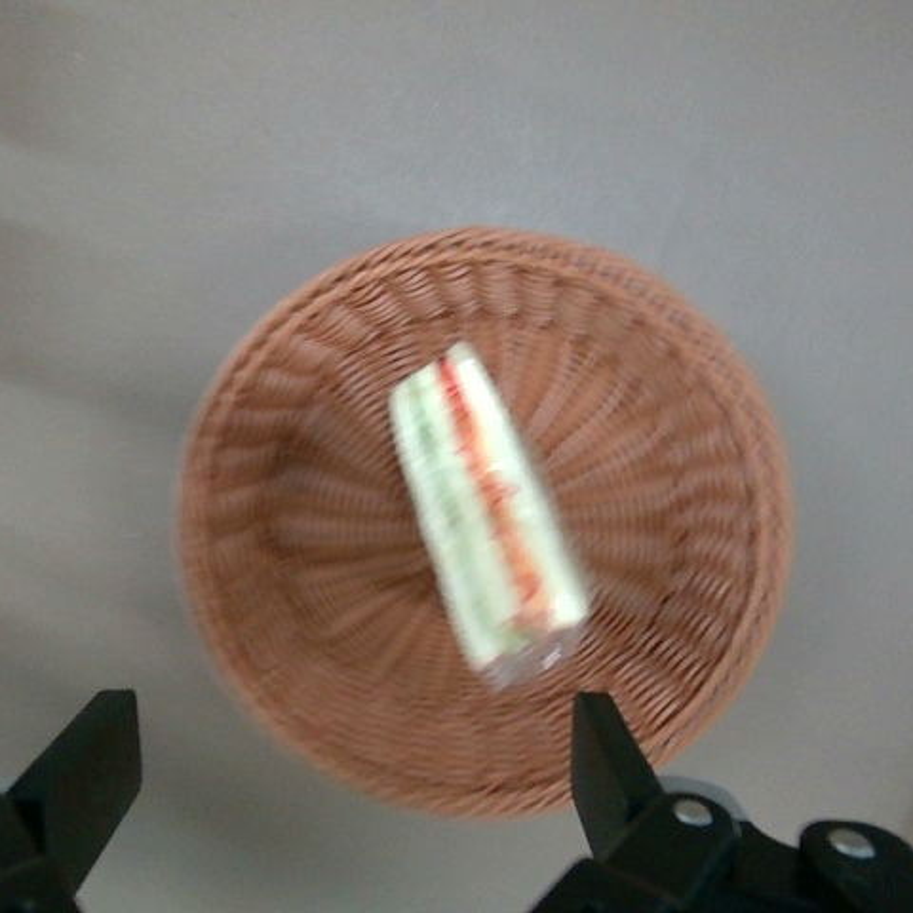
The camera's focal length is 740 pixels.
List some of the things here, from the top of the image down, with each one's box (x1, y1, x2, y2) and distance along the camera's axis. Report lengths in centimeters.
1. brown wicker basket: [181, 228, 791, 816]; 40.7 cm
2. wrapped sandwich: [390, 344, 588, 687]; 28.4 cm

